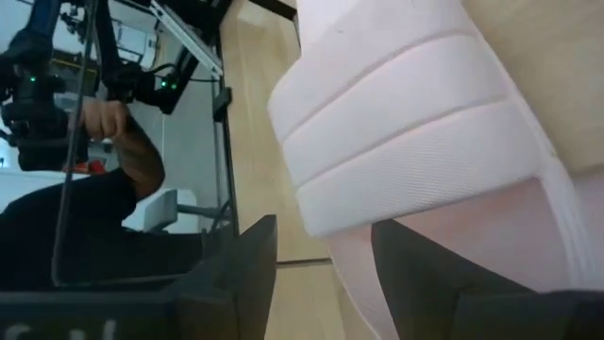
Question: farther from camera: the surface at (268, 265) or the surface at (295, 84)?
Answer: surface at (295, 84)

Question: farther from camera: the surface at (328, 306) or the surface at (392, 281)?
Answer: surface at (328, 306)

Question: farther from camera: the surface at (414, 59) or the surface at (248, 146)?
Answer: surface at (248, 146)

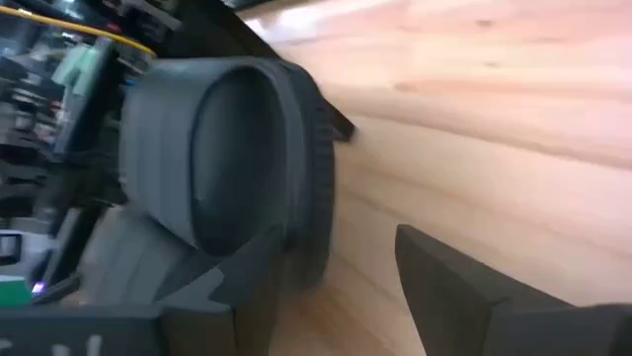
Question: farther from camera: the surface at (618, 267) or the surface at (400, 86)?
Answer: surface at (400, 86)

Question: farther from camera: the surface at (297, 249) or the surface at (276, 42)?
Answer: surface at (276, 42)

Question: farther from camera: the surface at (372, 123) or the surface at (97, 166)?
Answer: surface at (97, 166)

